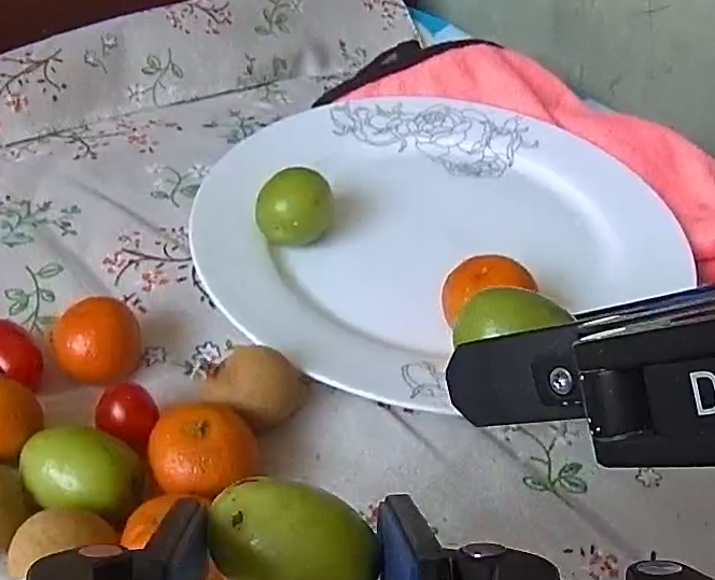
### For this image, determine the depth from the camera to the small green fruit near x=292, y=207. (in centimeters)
roughly 30.1 centimeters

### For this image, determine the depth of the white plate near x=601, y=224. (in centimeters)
roughly 33.8 centimeters

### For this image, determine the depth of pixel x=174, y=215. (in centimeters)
roughly 33.1 centimeters

